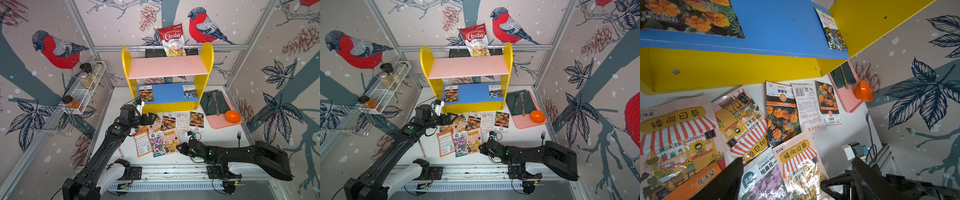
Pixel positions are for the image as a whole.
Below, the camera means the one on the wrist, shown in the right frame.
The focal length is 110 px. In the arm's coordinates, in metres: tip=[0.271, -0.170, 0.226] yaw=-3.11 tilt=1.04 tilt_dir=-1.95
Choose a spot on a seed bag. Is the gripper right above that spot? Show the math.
Seed bag: at (796, 166)
Spot straight below the gripper: (745, 157)
Offset right in the picture: about 0.132 m
Offset up in the picture: about -0.022 m
Picture right, in the arm's axes = (cos(yaw), sin(yaw)) = (cos(-3.11), sin(-3.11)) = (-1.000, -0.032)
Picture up, in the arm's axes = (-sin(yaw), cos(yaw)) = (0.032, -1.000)
Move = offset right * picture right + offset up * picture up = 0.132 * (-1.000, -0.032) + (-0.022) * (0.032, -1.000) = (-0.133, 0.018) m
New position = tip + move = (0.271, -0.170) + (-0.133, 0.018) = (0.138, -0.152) m
Distance to move = sqrt((-0.133)^2 + 0.018^2) = 0.134 m
Lined up (within 0.02 m)? 0.134 >= 0.02, so no
